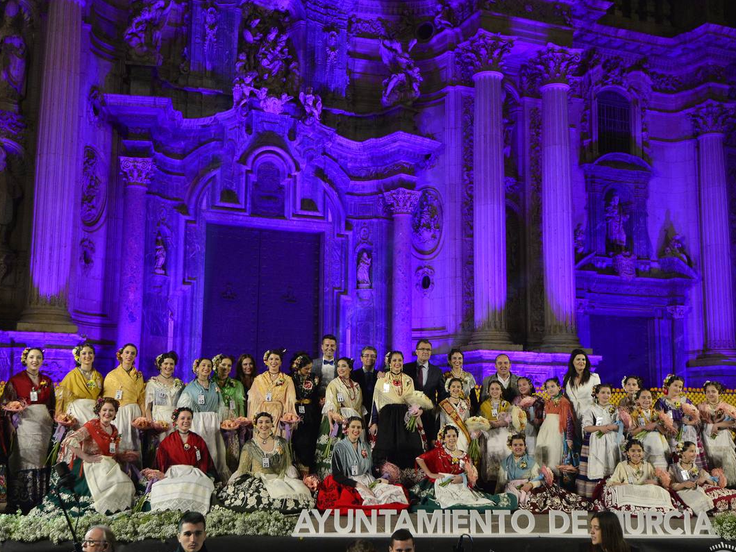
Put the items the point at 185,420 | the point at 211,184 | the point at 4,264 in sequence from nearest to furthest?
the point at 185,420 → the point at 4,264 → the point at 211,184

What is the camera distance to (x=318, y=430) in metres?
12.1

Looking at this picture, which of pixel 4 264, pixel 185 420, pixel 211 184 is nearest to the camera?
pixel 185 420

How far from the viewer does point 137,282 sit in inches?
682

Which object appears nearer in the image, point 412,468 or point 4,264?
point 412,468

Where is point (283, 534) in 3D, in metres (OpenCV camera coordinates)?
(-0.92, 2.81, 9.36)

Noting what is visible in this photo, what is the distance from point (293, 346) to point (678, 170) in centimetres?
1110

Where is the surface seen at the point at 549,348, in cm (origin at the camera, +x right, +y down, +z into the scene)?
(386, 155, 1825)

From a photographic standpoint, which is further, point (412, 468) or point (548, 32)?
point (548, 32)

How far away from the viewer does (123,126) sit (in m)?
17.7

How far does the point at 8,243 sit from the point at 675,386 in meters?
11.9

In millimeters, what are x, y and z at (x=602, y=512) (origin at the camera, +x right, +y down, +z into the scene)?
(2115, 2130, 7730)

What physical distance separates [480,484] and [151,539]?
15.9 ft

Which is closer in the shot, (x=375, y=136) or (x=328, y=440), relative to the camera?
(x=328, y=440)

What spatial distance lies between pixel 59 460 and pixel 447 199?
11192 millimetres

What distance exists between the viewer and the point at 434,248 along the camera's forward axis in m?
19.5

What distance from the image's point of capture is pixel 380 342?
19.4 m

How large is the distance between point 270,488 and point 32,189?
8687 mm

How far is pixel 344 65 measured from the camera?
66.2 ft

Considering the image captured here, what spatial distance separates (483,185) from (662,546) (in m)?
10.6

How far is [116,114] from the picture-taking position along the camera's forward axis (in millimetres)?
17357

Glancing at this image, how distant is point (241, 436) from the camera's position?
1159cm

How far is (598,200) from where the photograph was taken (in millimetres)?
21360
